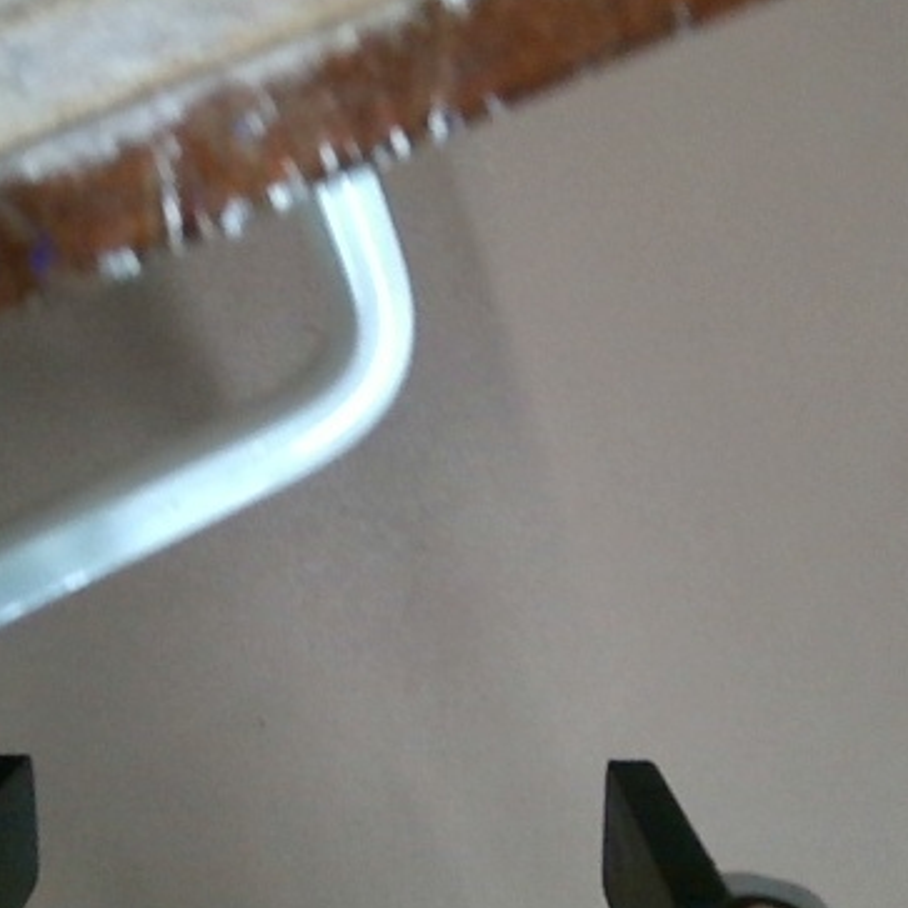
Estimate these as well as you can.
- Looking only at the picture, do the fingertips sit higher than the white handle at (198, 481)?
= no
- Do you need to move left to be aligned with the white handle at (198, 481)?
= yes
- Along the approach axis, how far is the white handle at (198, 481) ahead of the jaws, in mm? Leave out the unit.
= 6
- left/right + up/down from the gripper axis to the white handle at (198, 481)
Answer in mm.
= left: 20; up: 57
